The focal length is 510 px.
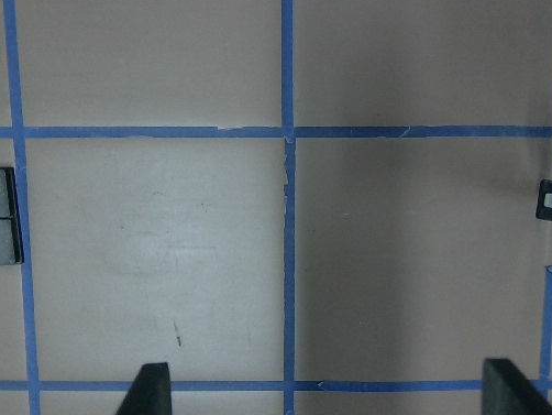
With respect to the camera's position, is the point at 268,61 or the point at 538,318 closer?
the point at 268,61

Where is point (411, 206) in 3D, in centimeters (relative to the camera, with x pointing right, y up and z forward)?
(12.4, 0.1, 46.2)

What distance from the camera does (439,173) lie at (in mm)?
457

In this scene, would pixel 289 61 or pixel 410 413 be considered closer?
pixel 289 61

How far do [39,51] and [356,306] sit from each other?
365 millimetres

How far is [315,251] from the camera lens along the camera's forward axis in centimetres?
47.1

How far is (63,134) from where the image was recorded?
45.5cm

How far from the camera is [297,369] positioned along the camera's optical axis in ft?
1.61

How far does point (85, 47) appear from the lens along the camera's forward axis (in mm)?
442

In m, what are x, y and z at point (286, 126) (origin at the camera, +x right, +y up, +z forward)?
(0.009, 0.073, 0.451)

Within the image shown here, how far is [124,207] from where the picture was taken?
466 millimetres

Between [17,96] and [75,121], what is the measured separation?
0.06 metres

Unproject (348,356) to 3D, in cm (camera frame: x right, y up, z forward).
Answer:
(6.8, -14.0, 48.7)

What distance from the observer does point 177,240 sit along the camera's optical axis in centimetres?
47.0

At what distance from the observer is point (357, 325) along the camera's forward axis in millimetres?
482

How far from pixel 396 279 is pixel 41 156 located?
0.34m

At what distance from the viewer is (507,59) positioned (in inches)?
17.31

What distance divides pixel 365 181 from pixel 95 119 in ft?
0.81

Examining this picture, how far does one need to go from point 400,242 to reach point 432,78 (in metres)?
0.15

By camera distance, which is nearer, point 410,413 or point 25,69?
point 25,69

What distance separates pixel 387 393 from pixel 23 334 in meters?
0.35
